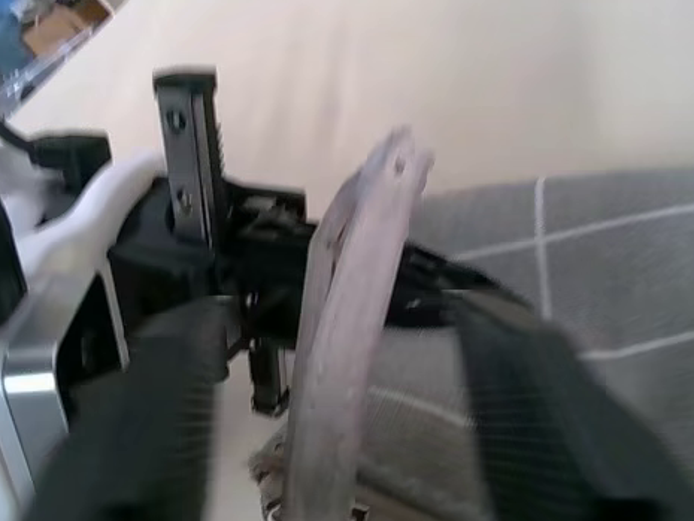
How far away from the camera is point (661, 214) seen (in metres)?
0.185

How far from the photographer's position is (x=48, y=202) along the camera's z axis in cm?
18.1

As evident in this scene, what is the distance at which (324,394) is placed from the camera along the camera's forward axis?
0.098 meters

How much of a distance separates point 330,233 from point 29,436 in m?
0.067

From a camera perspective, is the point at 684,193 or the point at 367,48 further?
the point at 367,48

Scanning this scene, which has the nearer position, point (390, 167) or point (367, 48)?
point (390, 167)

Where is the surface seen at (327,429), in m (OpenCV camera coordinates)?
(-0.003, 0.028, 0.096)

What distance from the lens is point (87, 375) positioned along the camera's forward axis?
0.121 m

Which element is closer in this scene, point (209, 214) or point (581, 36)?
point (209, 214)

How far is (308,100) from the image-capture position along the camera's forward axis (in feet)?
1.115

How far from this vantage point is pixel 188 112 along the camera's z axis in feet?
0.462

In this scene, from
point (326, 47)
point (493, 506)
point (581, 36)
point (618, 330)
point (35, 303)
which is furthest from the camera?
point (326, 47)

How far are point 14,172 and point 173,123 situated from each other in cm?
7.3

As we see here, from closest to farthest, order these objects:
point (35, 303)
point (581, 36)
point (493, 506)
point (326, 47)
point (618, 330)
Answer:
point (493, 506)
point (35, 303)
point (618, 330)
point (581, 36)
point (326, 47)

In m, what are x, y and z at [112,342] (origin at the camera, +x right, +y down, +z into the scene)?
(-0.057, 0.020, 0.141)

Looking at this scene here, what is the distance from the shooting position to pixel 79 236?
140mm

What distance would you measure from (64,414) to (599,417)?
8.9 cm

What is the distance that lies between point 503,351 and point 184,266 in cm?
7.8

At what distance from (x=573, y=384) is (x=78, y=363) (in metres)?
0.093

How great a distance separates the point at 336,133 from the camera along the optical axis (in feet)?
1.020

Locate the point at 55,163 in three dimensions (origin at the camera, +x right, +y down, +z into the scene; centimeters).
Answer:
(-9.1, -3.0, 17.9)

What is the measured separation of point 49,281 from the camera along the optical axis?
12.5 cm

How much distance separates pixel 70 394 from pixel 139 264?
0.033 meters
